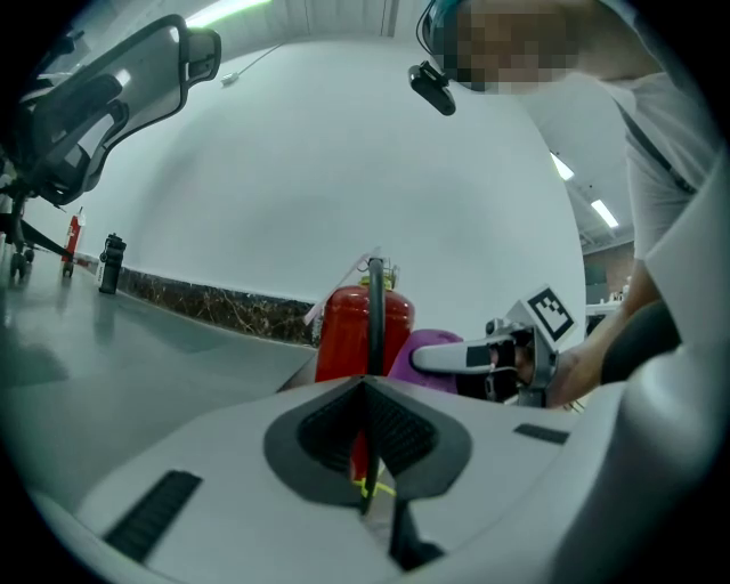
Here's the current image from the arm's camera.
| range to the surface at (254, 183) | 38.0 centimeters. |
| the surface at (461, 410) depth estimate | 6.2 centimeters. |
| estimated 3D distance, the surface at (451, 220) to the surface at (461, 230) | 3.7 centimeters. |
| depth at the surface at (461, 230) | 39.2 centimeters. |
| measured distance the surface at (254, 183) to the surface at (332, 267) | 34.0 centimeters. |
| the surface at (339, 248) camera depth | 37.2 centimeters. |
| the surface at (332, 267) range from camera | 36.6 centimeters. |
